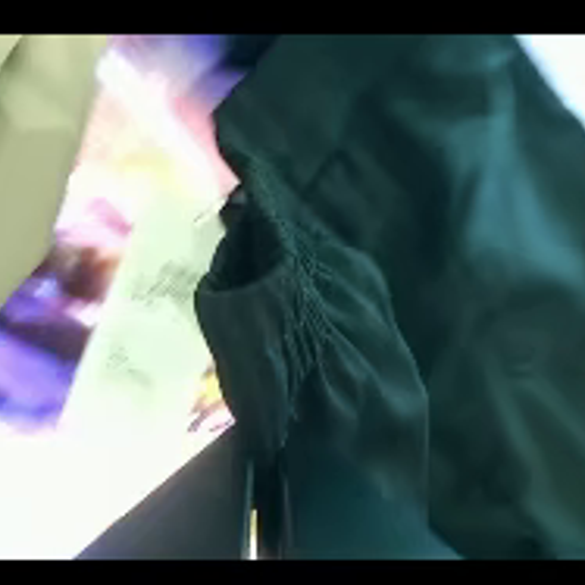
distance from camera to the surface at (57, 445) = 290mm.
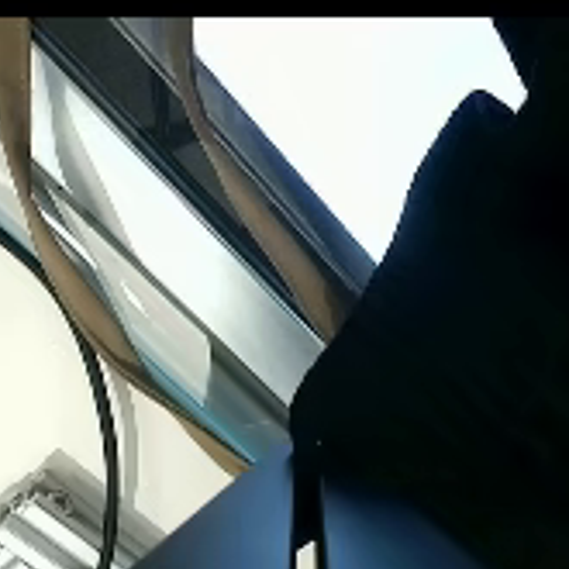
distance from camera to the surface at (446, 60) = 256mm.
